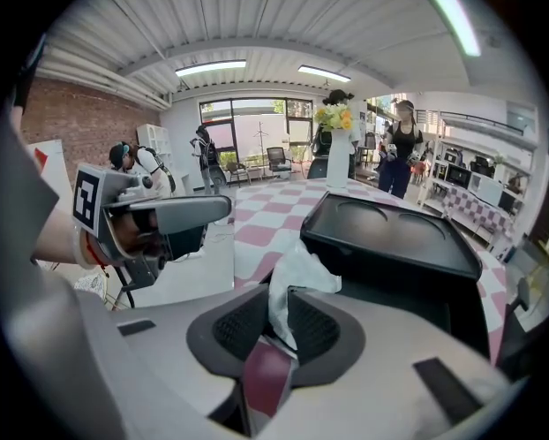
Does the point at 350,197 lie beyond 0.11 m of the camera? yes
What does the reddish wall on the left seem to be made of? It seems to be made of brick.
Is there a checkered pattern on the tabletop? Yes, there is.
What distance is the box at 392,230 from the camera at? Report lengths in metres. 0.15 m
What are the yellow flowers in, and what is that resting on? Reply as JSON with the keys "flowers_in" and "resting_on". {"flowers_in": "a white vase", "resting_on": "the table"}
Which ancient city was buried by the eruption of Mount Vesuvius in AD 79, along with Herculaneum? Pompeii was buried by that eruption.
